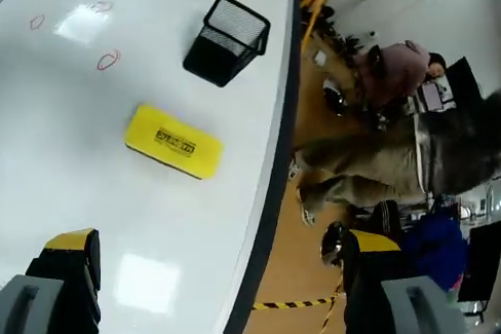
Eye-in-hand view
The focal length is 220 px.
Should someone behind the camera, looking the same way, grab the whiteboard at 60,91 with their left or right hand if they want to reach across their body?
Right
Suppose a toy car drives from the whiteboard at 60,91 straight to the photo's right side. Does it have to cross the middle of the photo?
Yes
